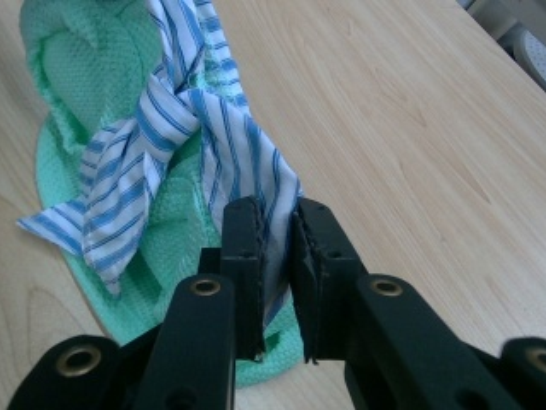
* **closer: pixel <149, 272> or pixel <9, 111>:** pixel <149, 272>
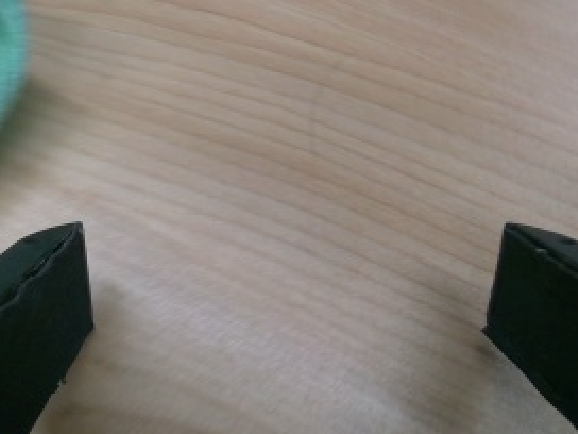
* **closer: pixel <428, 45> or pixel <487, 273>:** pixel <487, 273>
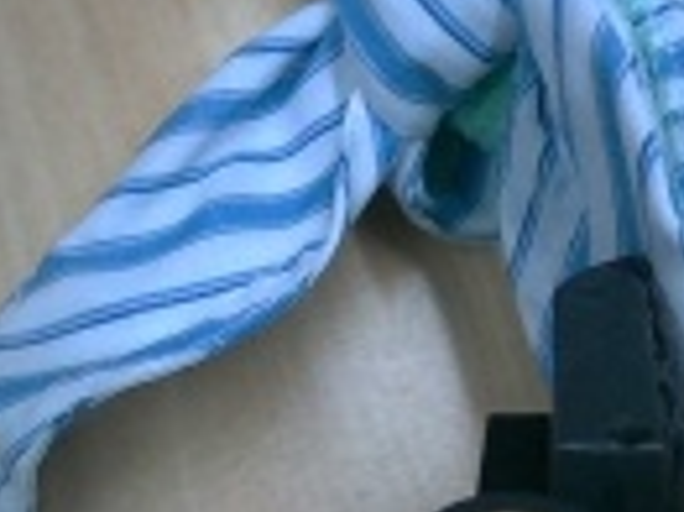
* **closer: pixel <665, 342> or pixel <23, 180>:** pixel <665, 342>
